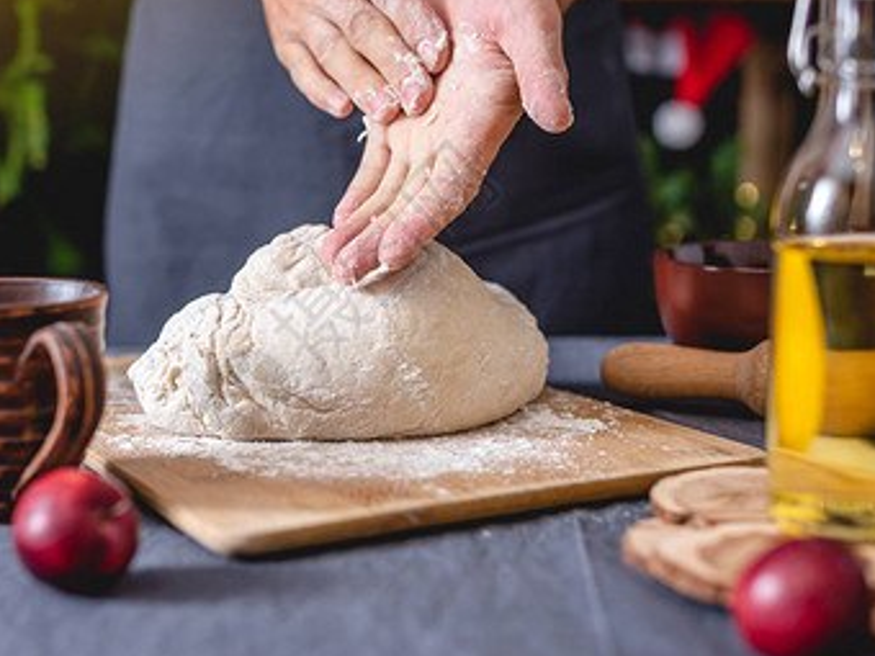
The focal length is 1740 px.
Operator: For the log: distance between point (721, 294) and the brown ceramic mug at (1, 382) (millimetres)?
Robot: 436
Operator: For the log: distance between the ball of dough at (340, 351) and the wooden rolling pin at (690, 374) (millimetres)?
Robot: 208
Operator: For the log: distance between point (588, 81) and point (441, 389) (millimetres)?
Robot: 441
